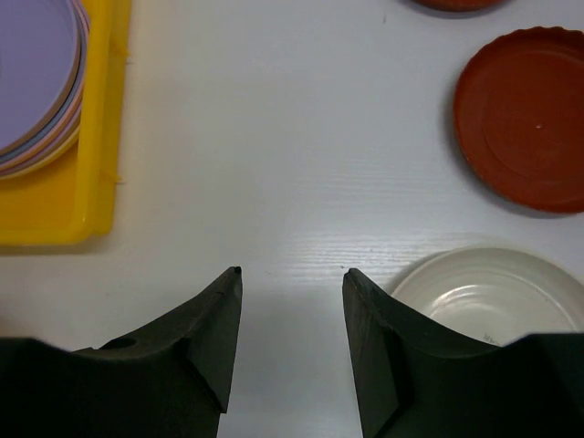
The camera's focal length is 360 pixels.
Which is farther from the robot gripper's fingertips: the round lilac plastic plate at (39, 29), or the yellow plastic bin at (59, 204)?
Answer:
The round lilac plastic plate.
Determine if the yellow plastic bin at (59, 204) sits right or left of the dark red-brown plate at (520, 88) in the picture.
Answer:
Left.
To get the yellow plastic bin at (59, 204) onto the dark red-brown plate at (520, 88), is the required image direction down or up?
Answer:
Up.
